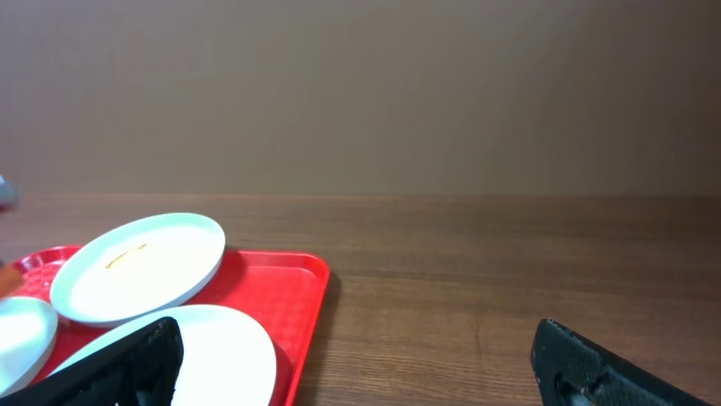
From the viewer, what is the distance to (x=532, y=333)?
13.10 inches

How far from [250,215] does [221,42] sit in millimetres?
266

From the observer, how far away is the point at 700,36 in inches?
18.05

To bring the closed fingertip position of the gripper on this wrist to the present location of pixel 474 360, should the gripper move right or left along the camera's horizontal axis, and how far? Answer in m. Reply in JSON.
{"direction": "right", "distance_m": 0.100}

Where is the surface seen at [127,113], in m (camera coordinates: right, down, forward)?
(-0.395, -0.152, 0.624)

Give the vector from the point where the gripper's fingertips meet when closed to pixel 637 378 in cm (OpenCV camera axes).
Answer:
(4.9, -0.4, -3.1)

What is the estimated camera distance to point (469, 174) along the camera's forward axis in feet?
1.91

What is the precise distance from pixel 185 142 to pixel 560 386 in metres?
0.66

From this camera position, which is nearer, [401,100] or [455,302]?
[455,302]

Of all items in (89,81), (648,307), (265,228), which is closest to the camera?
(648,307)

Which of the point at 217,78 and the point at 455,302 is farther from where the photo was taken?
the point at 217,78

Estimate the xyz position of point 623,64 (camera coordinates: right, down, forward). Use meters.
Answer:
(0.356, -0.183, 0.484)

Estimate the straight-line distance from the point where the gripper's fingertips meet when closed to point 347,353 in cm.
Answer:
24.9

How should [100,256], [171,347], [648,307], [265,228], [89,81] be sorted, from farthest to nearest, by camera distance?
[89,81]
[265,228]
[100,256]
[648,307]
[171,347]

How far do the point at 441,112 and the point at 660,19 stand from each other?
28.8 cm

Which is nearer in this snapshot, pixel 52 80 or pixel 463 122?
pixel 463 122

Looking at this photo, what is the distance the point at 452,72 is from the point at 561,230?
0.26 meters

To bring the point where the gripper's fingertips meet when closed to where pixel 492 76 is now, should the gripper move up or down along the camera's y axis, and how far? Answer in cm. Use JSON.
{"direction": "up", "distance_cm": 21.2}

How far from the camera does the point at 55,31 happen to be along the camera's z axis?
0.58m

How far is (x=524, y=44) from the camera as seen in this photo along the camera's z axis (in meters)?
0.49

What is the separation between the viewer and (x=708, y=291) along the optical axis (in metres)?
0.37

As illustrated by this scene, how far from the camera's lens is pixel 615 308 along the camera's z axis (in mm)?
355

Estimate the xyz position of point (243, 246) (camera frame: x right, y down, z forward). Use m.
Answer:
(-0.153, 0.060, 0.493)

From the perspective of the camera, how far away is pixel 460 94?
531mm

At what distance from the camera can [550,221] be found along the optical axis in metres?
0.51

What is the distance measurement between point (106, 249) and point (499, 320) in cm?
46.6

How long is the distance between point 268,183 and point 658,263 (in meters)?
0.56
